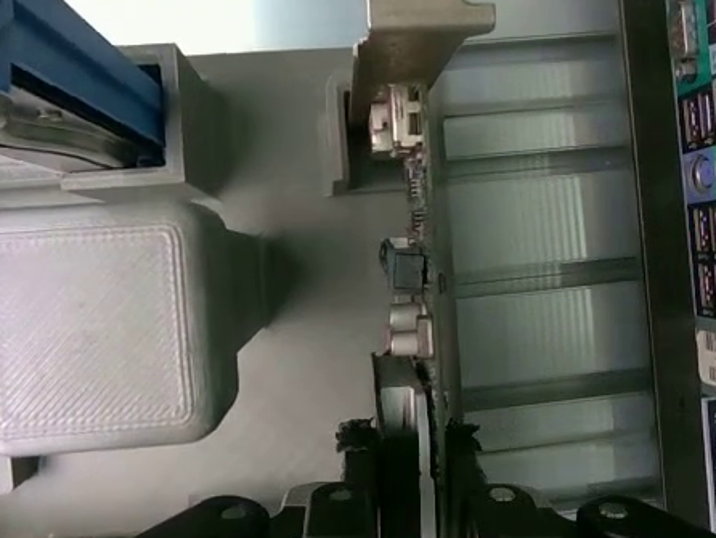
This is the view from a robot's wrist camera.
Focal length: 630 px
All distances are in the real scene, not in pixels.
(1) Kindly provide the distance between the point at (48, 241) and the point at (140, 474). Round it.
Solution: About 0.16 m
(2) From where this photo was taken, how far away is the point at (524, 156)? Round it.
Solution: About 0.21 m
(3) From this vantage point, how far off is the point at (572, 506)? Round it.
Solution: About 0.22 m
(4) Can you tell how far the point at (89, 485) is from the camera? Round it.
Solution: About 0.21 m
